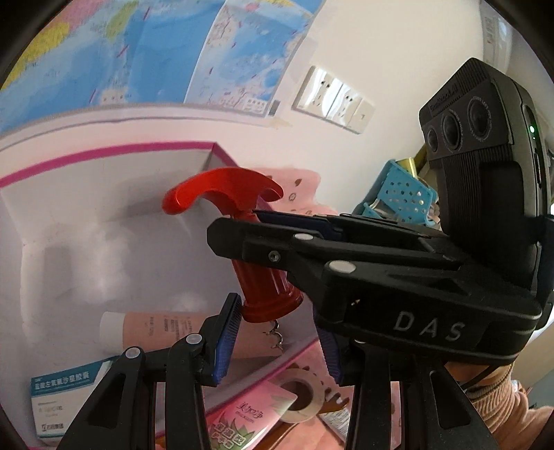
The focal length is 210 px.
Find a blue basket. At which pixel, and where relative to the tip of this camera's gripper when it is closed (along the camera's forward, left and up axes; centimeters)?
(398,197), offset (58.8, -46.8, 21.2)

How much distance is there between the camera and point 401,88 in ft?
1.277

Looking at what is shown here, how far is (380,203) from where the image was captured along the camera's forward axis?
0.796 meters

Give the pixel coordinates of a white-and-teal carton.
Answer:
[66, 395]

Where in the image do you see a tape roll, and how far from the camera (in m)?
(301, 395), 0.166 m

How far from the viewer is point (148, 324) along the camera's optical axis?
0.476 feet

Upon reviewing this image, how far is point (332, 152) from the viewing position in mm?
456

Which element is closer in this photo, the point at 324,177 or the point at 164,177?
the point at 164,177

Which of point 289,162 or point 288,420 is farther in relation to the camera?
point 289,162

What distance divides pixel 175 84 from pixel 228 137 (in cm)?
12.0

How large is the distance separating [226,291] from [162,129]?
0.700 ft

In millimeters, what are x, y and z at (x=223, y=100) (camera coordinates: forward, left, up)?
(227, 71, 186)

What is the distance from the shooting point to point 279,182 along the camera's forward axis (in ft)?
1.262

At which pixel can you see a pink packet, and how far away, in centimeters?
(249,415), 13.5 centimeters

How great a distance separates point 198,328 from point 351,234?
5.72 inches

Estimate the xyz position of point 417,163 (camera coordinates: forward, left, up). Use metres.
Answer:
(0.899, -0.744, 0.424)

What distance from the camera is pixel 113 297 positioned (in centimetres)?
16.4

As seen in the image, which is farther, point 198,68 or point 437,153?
point 198,68

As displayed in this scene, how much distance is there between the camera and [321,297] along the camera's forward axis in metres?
0.053

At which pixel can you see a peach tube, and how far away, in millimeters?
[159, 327], 149 millimeters

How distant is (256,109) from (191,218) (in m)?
0.184

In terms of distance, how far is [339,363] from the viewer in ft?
0.219
